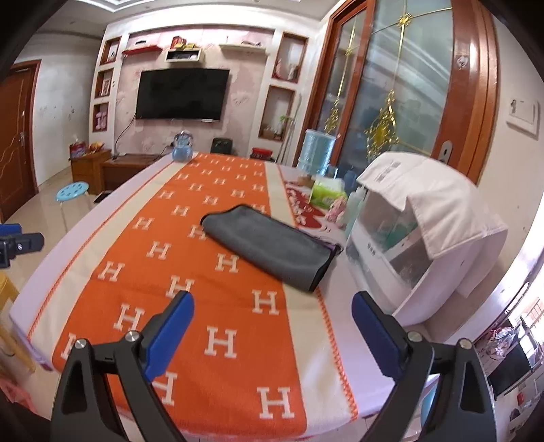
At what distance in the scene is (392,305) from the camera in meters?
0.298

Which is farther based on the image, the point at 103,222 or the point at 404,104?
the point at 404,104

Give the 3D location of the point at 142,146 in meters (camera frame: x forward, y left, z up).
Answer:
(2.085, 1.649, 1.105)

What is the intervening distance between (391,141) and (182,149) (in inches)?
35.40

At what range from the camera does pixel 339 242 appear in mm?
578

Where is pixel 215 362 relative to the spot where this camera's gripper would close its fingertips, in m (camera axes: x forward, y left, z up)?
(0.106, 0.079, -0.137)

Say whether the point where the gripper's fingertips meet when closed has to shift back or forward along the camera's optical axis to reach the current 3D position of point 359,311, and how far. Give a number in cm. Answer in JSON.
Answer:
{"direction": "back", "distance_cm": 3.1}

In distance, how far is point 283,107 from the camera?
2035mm

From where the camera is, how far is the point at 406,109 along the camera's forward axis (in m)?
0.509

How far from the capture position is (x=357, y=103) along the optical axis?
828mm

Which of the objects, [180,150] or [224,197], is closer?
[224,197]

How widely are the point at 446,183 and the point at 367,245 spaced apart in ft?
0.650

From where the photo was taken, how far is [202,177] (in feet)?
2.500

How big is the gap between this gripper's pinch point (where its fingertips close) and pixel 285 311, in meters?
0.232

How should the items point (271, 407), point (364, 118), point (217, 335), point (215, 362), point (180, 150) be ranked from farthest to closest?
1. point (180, 150)
2. point (364, 118)
3. point (217, 335)
4. point (215, 362)
5. point (271, 407)

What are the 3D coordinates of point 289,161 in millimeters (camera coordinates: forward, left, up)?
(2156, -182, 788)

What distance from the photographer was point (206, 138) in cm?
216.3

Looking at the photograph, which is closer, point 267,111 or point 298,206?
point 298,206

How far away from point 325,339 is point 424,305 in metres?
0.187

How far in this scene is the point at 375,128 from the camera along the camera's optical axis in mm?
697

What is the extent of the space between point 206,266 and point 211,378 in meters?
0.219

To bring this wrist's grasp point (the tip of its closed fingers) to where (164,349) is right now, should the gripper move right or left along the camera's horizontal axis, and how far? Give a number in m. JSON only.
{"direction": "left", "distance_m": 0.047}

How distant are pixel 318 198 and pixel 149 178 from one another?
64.7 centimetres

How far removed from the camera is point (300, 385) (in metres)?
0.228

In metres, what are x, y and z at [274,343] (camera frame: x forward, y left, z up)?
(0.282, -0.002, -0.164)

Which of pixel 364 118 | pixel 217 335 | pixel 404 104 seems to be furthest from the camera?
pixel 364 118

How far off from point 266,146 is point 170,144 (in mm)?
1154
